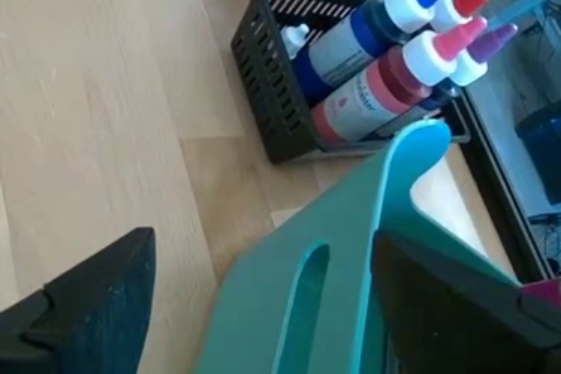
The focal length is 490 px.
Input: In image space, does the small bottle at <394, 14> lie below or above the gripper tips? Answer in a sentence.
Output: The small bottle at <394, 14> appears above the gripper tips in the image.
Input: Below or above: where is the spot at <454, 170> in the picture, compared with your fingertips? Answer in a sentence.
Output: The spot at <454, 170> appears above the fingertips in the picture.
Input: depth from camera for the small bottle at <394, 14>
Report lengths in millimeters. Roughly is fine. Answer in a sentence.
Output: Seen from the camera, the small bottle at <394, 14> lies at a depth of 273 millimeters.
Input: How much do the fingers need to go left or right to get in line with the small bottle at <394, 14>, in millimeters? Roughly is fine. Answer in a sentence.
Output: Compared with the fingertips, the small bottle at <394, 14> sits off to the side by 85 millimeters to the right.
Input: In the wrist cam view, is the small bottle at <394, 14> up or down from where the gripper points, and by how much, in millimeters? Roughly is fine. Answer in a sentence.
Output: In the gripper's frame, the small bottle at <394, 14> sits relative to its pointing line, up or down, at 40 millimeters up.
